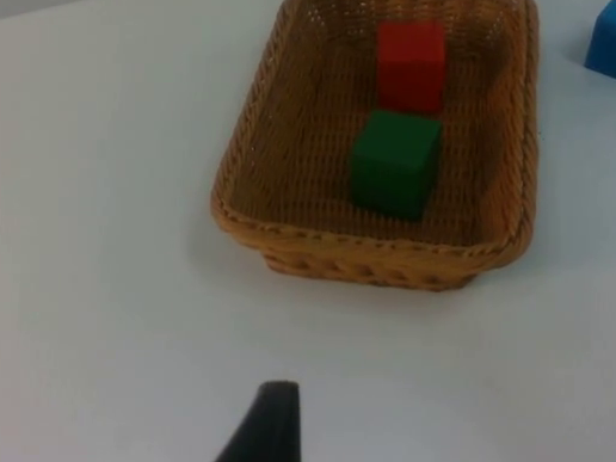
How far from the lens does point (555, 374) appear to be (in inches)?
17.04

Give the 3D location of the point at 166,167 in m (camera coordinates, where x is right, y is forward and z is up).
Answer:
(-0.108, 0.559, 0.048)

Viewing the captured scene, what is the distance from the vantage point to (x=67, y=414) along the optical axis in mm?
432

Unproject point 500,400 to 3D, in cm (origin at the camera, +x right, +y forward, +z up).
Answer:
(11.1, 42.4, -9.8)

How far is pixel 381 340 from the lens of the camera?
45.3cm

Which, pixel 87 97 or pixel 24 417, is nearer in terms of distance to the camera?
pixel 24 417

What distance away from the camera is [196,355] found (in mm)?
453

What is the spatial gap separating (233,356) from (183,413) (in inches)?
1.80

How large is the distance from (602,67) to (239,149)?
31.9 cm

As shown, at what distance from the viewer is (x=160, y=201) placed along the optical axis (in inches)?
21.14

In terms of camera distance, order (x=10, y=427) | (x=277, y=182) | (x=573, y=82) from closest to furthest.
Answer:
1. (x=10, y=427)
2. (x=277, y=182)
3. (x=573, y=82)

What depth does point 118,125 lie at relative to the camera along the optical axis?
592mm

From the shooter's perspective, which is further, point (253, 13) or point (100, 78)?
point (253, 13)

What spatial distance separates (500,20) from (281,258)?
0.897 ft

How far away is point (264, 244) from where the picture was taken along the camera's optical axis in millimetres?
431

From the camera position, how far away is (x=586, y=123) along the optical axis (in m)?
0.568

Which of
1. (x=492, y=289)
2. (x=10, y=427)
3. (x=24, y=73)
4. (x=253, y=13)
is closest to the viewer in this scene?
(x=10, y=427)

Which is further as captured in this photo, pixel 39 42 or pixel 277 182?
pixel 39 42

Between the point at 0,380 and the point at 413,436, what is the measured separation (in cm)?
24.9

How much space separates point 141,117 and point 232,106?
7.4 centimetres

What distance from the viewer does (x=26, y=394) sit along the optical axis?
17.39 inches

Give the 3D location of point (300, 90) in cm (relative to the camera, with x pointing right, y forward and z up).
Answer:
(-0.6, 56.8, 10.9)

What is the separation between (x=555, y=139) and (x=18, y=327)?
40.5cm
